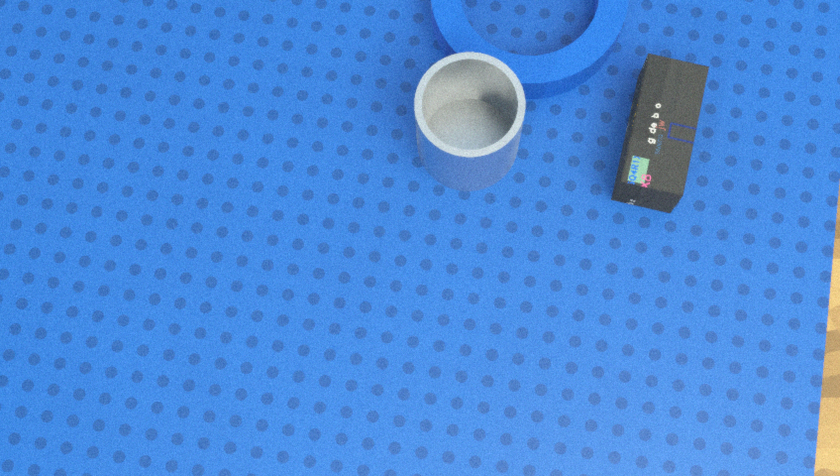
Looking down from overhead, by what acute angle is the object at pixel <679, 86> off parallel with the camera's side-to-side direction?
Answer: 76 deg
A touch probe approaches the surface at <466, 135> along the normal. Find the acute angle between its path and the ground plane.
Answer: 90 deg
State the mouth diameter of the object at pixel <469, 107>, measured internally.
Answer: 1.9 in
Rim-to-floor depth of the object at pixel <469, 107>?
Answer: 2.2 in
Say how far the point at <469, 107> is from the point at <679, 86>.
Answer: 4.4 in
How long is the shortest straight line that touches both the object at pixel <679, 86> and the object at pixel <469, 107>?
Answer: 2.2 in
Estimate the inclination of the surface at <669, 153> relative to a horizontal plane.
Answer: 0 deg
